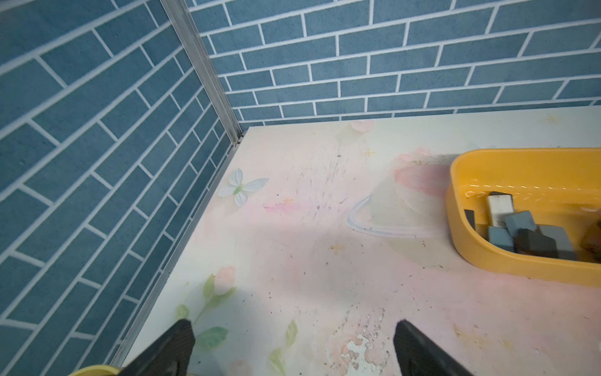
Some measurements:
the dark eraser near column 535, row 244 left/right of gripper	Right
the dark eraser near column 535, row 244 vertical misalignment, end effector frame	0.070 m down
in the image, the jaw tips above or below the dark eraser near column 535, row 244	Below
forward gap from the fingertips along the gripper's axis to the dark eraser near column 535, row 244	0.135 m
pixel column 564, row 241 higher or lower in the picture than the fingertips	Higher
